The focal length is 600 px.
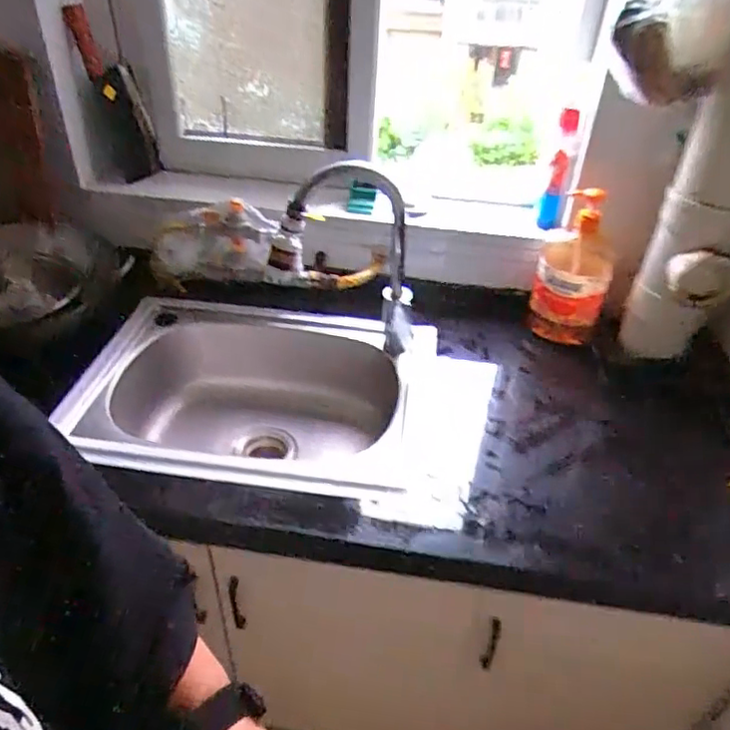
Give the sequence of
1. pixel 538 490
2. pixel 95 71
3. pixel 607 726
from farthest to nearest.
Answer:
pixel 95 71 > pixel 607 726 > pixel 538 490

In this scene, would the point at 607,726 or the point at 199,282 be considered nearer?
the point at 607,726

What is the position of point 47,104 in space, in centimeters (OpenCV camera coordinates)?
(-53.3, -43.8, 101.3)

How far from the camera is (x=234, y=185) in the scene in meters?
1.120

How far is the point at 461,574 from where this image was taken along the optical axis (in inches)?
29.09

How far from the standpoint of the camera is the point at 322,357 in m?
1.071

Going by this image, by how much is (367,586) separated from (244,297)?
53.1 cm

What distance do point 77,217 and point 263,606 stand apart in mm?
711

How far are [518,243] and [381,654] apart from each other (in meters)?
0.706

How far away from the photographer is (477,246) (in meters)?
1.071

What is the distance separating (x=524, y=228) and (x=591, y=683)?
71.7 cm

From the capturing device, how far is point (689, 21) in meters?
0.652

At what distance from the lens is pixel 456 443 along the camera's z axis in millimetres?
1231

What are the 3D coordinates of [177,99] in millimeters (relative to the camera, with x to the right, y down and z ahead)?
(-336, -474, 1077)

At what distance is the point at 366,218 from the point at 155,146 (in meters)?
0.438

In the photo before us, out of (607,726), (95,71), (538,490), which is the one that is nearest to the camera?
(538,490)

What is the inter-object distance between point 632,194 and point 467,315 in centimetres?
41.3

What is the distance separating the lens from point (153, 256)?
1.046 meters

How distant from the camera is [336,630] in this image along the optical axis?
2.934ft

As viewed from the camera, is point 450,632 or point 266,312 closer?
point 450,632

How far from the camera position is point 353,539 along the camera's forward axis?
0.744m

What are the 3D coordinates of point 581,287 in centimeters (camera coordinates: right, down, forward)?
(34.9, -12.4, 97.0)

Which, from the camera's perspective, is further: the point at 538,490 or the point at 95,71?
the point at 95,71
